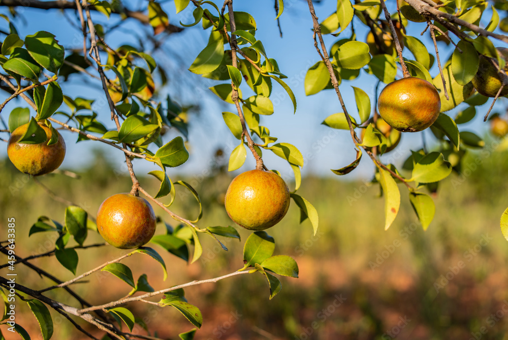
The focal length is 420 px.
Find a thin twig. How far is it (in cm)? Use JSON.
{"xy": [439, 61], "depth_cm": 24.0}
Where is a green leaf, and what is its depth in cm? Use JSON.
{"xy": [389, 197], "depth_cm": 29.1}
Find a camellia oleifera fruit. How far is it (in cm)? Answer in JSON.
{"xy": [257, 199], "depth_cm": 24.5}
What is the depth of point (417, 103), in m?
0.247
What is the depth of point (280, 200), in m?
0.250
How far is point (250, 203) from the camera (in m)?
0.246
